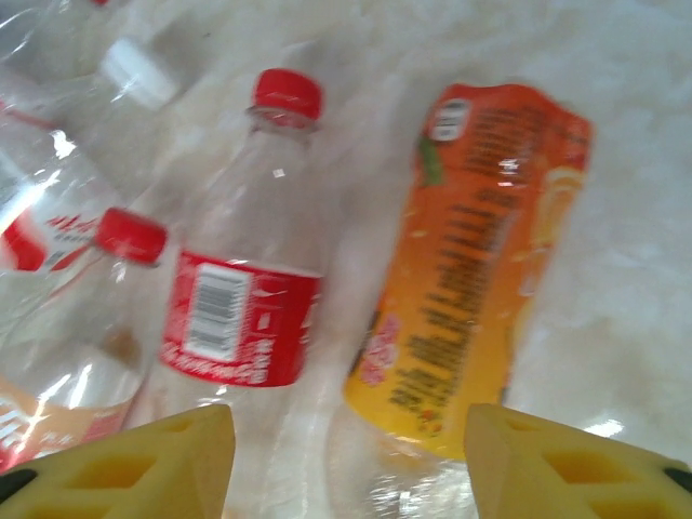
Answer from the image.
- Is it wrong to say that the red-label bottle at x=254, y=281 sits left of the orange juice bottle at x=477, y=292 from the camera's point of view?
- No.
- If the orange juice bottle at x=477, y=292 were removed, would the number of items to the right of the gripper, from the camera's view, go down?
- Yes.
